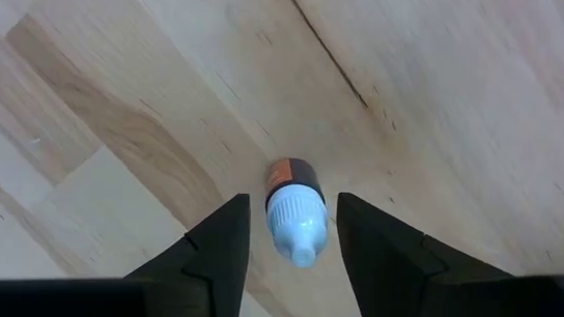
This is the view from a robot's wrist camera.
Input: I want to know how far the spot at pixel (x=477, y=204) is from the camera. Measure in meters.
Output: That's 0.134 m.
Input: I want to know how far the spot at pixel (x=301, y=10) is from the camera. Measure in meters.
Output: That's 0.111 m.
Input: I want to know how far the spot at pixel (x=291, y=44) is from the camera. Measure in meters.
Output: That's 0.114 m.
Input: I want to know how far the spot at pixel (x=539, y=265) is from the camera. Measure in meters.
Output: That's 0.144 m.
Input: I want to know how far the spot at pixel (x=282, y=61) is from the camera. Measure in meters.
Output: That's 0.116 m.
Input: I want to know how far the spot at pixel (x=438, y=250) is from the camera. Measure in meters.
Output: That's 0.070 m.
